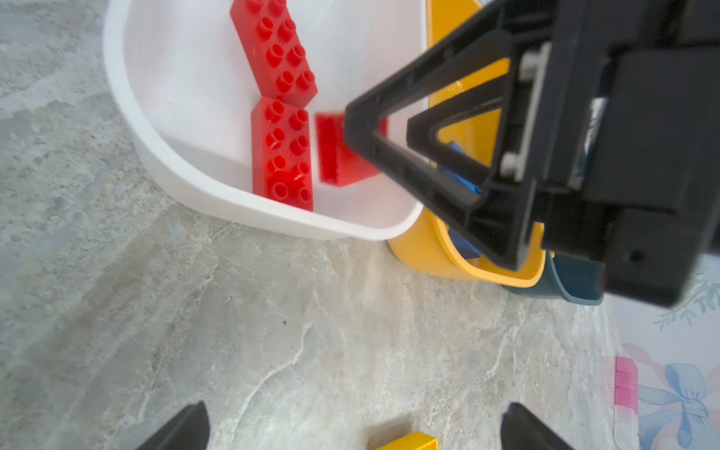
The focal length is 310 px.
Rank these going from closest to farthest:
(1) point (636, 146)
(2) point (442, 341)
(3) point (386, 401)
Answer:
(1) point (636, 146) → (3) point (386, 401) → (2) point (442, 341)

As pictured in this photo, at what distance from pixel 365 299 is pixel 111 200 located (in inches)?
6.39

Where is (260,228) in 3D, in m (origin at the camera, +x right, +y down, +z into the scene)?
(-0.059, 0.002, 0.179)

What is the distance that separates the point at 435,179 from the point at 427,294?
7.48 inches

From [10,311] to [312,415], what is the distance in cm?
15.1

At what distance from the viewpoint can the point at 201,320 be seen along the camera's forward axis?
15.8 cm

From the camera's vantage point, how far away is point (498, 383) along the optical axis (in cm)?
31.3

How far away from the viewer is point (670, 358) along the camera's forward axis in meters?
0.59

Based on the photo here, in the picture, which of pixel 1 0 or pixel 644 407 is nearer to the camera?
pixel 1 0

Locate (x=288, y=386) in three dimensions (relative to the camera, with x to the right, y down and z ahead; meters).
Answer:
(-0.043, 0.092, 0.179)

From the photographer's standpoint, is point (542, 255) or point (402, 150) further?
point (542, 255)

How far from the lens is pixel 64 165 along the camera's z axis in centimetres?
13.8

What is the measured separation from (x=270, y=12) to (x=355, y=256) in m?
0.16

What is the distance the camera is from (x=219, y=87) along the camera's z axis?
0.625ft

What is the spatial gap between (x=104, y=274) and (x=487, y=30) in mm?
175

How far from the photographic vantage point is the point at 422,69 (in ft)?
0.33

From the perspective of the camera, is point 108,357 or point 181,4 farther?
point 181,4

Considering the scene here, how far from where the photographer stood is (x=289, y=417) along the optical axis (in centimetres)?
17.6

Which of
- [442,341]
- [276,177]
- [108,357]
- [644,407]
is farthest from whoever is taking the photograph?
[644,407]

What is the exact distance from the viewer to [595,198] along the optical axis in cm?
6.7

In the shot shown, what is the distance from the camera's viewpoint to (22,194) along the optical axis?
128 mm

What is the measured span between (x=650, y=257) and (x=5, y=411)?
8.28 inches

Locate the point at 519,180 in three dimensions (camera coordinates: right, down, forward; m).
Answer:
(0.040, -0.010, 0.079)
